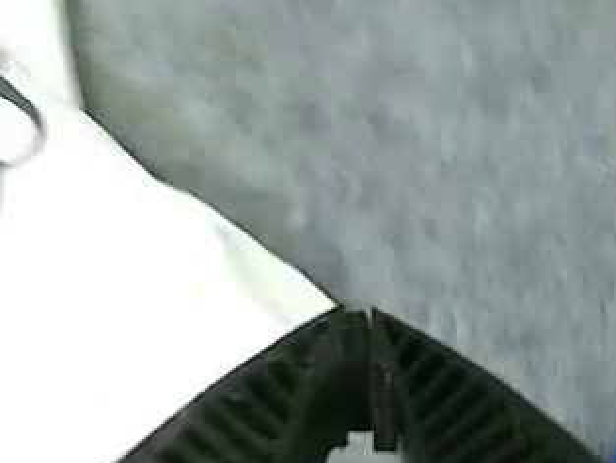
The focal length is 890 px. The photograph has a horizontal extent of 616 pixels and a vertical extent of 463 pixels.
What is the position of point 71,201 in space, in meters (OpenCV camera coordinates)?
(-0.071, -0.009, 0.282)

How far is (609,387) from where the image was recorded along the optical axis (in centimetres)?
28.1

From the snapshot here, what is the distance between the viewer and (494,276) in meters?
0.279

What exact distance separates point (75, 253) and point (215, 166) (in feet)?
0.162

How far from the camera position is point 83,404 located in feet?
0.940

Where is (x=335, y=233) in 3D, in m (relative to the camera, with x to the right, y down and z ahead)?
(0.009, 0.001, 0.280)

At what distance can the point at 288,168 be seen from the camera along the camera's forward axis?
0.917 feet

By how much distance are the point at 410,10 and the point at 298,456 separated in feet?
0.639

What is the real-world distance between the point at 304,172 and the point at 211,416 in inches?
6.84

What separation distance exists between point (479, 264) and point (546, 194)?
0.031 meters

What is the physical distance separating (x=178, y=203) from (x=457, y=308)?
9.3 cm

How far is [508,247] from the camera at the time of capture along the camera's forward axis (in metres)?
0.278

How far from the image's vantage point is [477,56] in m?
0.274

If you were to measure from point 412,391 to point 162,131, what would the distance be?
0.180 metres

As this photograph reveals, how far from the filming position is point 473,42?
27.3 centimetres

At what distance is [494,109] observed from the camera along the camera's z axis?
275mm

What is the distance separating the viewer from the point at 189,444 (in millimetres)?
106

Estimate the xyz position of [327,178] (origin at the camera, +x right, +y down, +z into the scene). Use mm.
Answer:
(6, -17, 279)
